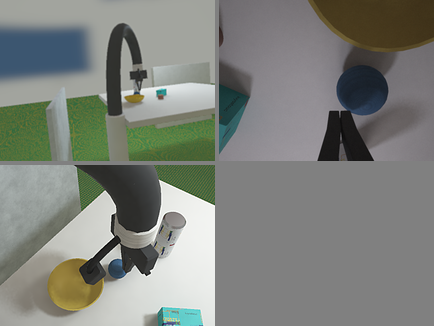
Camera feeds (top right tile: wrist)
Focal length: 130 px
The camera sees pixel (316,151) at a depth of 0.234 m.
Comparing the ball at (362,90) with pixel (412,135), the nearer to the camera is the ball at (362,90).
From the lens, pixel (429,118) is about 0.187 m away.
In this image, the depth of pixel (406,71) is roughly 0.149 m.
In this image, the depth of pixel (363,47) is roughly 0.098 m.
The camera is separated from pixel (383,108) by 0.178 m.
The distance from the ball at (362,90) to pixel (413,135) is 0.166 m.
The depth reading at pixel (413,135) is 0.207 m.
